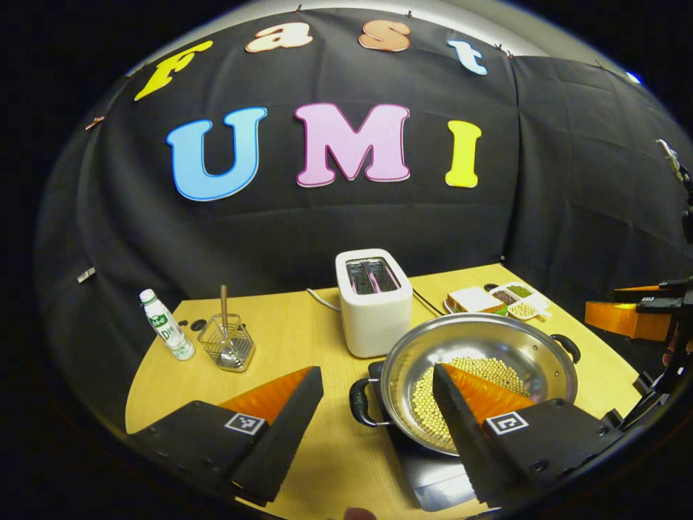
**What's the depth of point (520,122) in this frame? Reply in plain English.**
I'd estimate 63.4 cm.

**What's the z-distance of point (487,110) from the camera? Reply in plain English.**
Roughly 61.1 cm from the viewpoint.

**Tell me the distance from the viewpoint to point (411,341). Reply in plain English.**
The camera is 26.5 cm from point (411,341).

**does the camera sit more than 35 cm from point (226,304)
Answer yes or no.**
yes

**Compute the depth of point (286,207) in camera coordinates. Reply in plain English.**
That's 68.0 cm.

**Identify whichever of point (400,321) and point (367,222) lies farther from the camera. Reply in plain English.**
It's point (367,222).

